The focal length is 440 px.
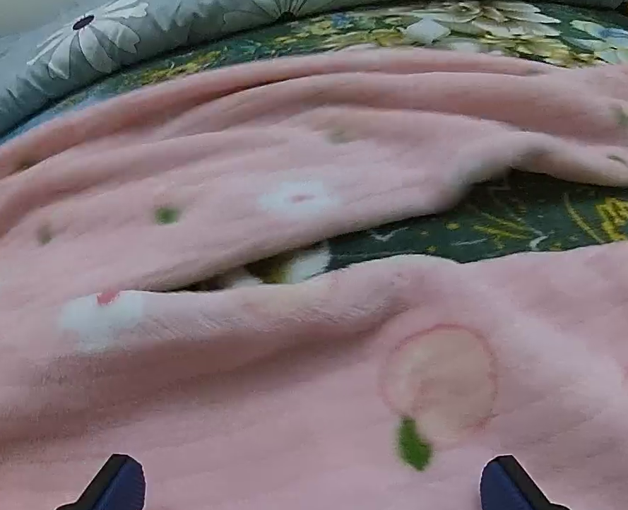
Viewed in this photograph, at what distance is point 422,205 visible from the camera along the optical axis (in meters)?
0.201

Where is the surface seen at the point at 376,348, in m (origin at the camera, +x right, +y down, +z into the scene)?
(0.021, 0.032, 0.145)

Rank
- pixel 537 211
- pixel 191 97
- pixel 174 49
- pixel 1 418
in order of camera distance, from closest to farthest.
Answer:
pixel 1 418
pixel 537 211
pixel 191 97
pixel 174 49

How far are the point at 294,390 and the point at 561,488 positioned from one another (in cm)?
9.5

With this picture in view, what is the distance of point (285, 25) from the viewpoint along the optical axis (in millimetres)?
477

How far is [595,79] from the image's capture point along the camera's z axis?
0.749 ft

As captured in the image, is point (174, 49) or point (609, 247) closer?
point (609, 247)

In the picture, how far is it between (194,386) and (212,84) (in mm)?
224

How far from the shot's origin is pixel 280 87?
27.5 cm

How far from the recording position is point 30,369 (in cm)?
12.2

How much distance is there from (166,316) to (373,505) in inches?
3.33

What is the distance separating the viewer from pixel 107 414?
0.132 metres

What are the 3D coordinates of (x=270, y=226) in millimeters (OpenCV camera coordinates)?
(-20, -13, 200)

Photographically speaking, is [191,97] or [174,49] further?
[174,49]

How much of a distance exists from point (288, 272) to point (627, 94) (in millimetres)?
251

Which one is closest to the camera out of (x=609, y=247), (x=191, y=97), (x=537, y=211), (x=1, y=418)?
(x=1, y=418)

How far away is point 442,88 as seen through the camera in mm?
244

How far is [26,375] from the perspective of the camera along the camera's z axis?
121 millimetres

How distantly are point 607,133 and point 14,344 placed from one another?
316 millimetres

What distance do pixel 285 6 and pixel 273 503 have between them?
529mm

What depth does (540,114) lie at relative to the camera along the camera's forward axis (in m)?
0.223

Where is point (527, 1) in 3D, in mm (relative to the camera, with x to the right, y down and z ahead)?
(306, -393, 506)
